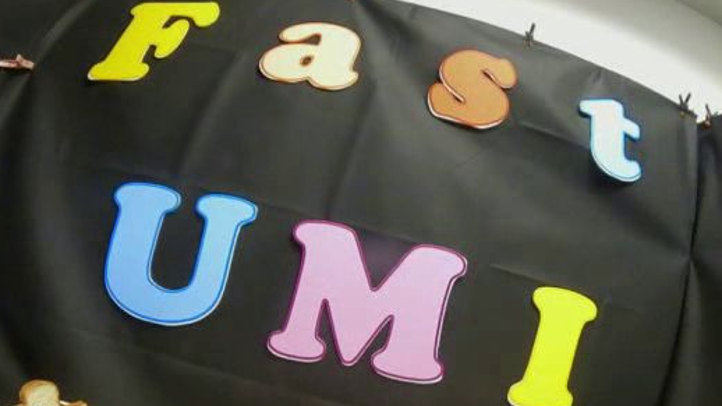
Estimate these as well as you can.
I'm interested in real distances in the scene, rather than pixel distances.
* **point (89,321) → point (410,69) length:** 925 mm
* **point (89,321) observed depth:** 788 mm
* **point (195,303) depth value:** 811 mm
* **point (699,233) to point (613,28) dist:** 866 mm
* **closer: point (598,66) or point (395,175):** Point (395,175)
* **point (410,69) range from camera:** 1031 mm
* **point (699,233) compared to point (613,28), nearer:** Point (699,233)
